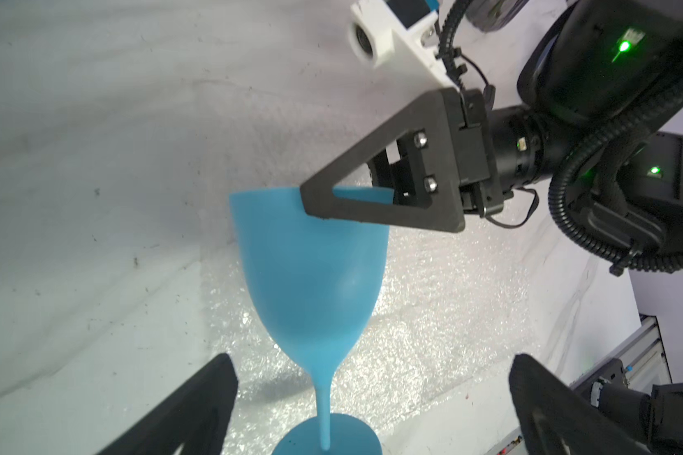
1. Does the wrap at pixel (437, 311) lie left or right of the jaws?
Right
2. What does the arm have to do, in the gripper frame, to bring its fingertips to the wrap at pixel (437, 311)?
Right 6.9 cm, then down 15.2 cm, then forward 17.5 cm
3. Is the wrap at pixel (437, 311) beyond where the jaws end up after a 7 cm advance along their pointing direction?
Yes
